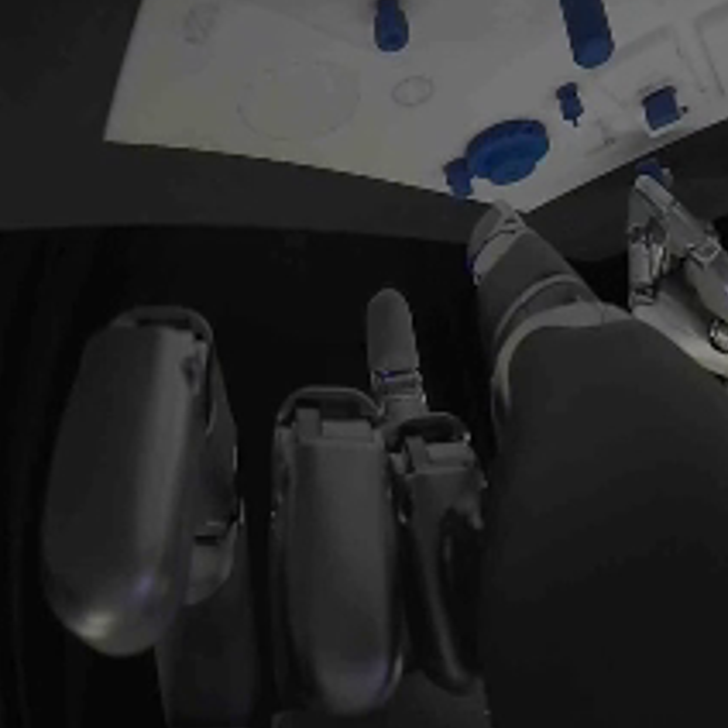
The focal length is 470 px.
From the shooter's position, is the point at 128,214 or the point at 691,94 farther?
the point at 128,214

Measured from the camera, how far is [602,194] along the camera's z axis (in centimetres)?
45.1

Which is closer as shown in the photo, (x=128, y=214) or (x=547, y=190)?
(x=128, y=214)

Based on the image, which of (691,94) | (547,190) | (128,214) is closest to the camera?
(691,94)

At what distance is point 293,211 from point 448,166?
5.04 inches

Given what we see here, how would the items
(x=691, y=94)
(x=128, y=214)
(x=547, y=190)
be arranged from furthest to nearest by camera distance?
(x=547, y=190) > (x=128, y=214) > (x=691, y=94)

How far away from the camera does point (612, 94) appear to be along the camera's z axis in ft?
0.807

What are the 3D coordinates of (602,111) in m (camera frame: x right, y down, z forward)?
(0.163, -0.150, 0.281)

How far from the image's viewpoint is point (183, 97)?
21.7 cm

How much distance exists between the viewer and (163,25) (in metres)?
0.170

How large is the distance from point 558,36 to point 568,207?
12.17 inches

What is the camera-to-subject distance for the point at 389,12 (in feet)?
0.523

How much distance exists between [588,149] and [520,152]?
9.1 cm

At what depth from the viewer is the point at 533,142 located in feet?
0.957

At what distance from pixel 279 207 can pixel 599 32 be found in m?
0.274

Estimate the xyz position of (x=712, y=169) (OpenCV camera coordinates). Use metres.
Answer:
(0.383, -0.188, 0.401)

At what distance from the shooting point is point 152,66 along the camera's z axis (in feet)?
0.624

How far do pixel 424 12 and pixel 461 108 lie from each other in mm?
105

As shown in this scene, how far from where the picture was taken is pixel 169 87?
8.15 inches

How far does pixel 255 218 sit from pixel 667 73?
0.312m

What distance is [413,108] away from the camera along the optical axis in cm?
26.2

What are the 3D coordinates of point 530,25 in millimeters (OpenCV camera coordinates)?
(68, -125, 179)
